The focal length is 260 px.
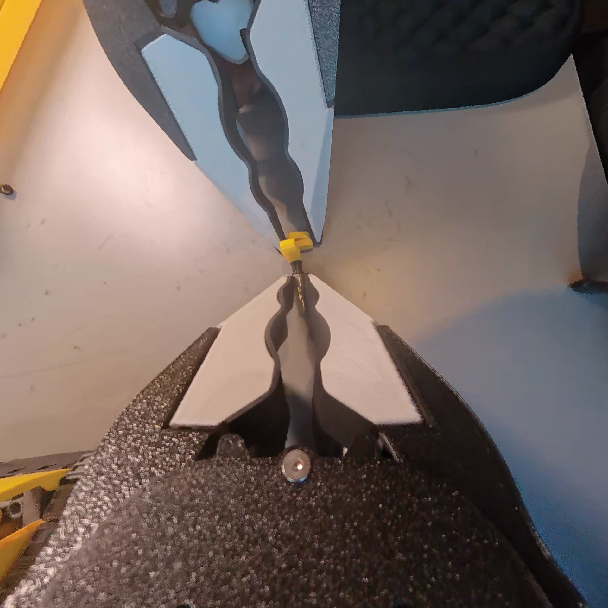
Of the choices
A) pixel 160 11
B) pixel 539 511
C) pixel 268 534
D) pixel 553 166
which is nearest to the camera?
pixel 268 534

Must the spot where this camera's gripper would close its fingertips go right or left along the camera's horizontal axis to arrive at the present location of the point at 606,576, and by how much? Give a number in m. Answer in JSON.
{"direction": "right", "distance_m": 0.135}

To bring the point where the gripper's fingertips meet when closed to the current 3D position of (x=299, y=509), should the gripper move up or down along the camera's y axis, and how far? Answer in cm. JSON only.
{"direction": "down", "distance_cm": 5.2}

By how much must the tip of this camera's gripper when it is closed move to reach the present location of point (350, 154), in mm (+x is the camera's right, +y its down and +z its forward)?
(30, -82, 13)

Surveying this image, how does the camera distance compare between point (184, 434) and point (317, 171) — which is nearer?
point (184, 434)

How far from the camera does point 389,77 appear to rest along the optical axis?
0.503 ft

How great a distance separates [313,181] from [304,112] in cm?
2.8

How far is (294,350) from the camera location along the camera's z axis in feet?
0.489

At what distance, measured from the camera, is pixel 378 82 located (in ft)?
0.509

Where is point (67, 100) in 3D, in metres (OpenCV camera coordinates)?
(-0.186, -0.161, 0.201)

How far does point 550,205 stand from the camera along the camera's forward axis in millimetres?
144

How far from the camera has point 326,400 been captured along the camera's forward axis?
7.1 cm

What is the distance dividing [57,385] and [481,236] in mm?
275

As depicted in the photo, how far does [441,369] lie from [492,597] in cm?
11.1

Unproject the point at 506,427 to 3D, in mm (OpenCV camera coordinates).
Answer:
(102, 62, 129)

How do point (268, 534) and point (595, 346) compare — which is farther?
point (595, 346)

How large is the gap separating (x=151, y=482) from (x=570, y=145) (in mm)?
246

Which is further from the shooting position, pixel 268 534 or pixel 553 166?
pixel 553 166

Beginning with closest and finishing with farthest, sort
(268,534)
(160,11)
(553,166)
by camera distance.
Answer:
(268,534)
(160,11)
(553,166)

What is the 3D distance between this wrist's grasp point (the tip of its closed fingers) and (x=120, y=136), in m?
0.180

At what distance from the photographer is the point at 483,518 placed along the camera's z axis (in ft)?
0.148

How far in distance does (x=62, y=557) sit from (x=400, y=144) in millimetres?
213

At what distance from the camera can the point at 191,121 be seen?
0.113m

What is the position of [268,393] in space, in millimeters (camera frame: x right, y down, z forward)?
(-10, 25, 71)

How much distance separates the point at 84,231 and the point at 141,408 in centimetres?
17.8

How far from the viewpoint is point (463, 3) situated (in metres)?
0.149

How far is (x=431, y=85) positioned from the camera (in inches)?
6.00
